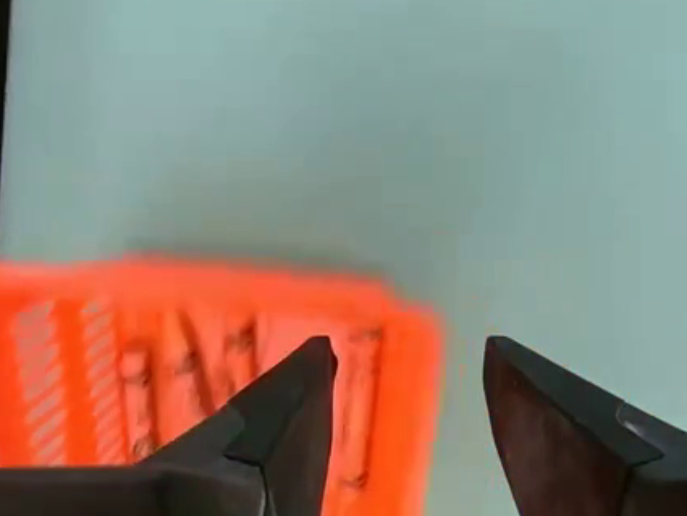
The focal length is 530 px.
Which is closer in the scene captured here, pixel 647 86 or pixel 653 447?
pixel 653 447

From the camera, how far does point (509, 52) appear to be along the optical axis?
0.443ft

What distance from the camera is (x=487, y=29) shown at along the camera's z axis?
0.440 feet

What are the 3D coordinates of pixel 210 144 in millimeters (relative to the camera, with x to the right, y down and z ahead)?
(-37, -32, 149)

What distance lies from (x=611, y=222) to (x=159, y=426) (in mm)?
158

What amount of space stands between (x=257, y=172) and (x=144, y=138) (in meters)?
0.03

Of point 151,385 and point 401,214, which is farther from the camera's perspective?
point 151,385

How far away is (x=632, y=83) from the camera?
0.14m

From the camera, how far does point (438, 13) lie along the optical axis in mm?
134

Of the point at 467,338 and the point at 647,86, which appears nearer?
the point at 647,86

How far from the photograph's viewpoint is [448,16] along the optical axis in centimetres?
13.4

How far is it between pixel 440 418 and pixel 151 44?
140mm

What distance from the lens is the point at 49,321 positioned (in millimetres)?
144

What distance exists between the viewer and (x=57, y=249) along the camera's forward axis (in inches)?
6.40

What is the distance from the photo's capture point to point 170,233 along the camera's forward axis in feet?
0.52

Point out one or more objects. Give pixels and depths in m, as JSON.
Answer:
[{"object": "orange tray", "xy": [186, 372], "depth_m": 0.171}]

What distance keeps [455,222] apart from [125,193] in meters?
0.10

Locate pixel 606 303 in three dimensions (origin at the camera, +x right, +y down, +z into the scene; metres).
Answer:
(0.079, 0.013, 0.153)
